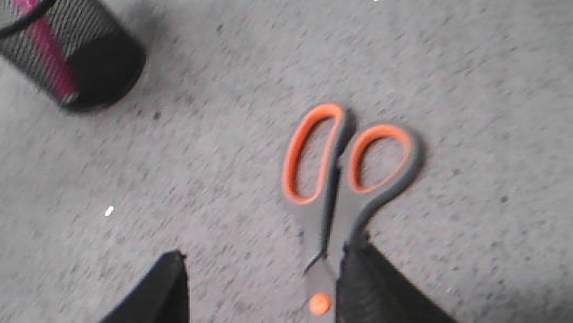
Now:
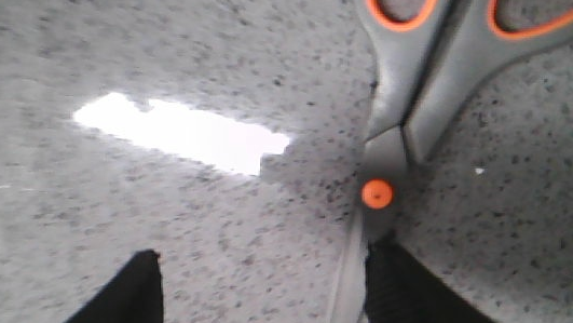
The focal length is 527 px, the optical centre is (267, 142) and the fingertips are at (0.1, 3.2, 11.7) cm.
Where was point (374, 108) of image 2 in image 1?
[305, 249]
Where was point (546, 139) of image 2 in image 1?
[415, 247]
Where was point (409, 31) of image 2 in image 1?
[313, 201]
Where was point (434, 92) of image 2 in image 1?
[336, 231]
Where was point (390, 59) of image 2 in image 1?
[306, 219]
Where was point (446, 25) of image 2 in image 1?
[332, 194]
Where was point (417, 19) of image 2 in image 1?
[315, 193]
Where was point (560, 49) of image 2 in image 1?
[402, 195]
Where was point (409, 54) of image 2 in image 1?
[316, 213]
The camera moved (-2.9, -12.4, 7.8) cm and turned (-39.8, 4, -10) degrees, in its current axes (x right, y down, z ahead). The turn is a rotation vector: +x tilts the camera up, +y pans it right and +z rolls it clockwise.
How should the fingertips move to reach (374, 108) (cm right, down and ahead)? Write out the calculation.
Same point in image 1: (305, 249)
Lens distortion: small
With the camera's turn undone = (305, 249) rotated by (39.8, -4, 10) degrees = (283, -137)
Disparity in y = -137 − 108 = -245 px
Pixels from centre = -137 − 142 = -279 px
Depth = (focal length × move down − pixels from centre × move ahead) / disparity = (527 × (-12.4) − (-279) × 7.8) / (-245) = (-6534.8 − (-2176.2)) / (-245) = -4358.6 / (-245) = 17.8 cm
Right of the camera = (x − centre x) × depth / focal length = (374 − 267) × 17.8 / 527 = 3.6 cm
Down from the camera = (y − centre y) × depth / focal length = (108 − 142) × 17.8 / 527 = -1.1 cm
From the fingertips = (right, down, depth) − fingertips = (3.6, -1.1, 17.8) − (0.1, 3.2, 11.7) = (3.5, -4.3, 6.1) cm
Would the fingertips close on that exact spot? no
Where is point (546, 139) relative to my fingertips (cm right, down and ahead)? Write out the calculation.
Same point in image 1: (415, 247)
Lens distortion: small
With the camera's turn undone = (415, 247) rotated by (39.8, -4, 10) degrees = (400, -116)
Disparity in y = -116 − 139 = -255 px
Pixels from centre = -116 − 142 = -258 px
Depth = (focal length × move down − pixels from centre × move ahead) / disparity = (527 × (-12.4) − (-258) × 7.8) / (-255) = (-6534.8 − (-2012.4)) / (-255) = -4522.4 / (-255) = 17.7 cm
Right of the camera = (x − centre x) × depth / focal length = (546 − 267) × 17.7 / 527 = 9.4 cm
Down from the camera = (y − centre y) × depth / focal length = (139 − 142) × 17.7 / 527 = -0.1 cm
From the fingertips = (right, down, depth) − fingertips = (9.4, -0.1, 17.7) − (0.1, 3.2, 11.7) = (9.3, -3.3, 6.0) cm
Would the fingertips close on that exact spot? no
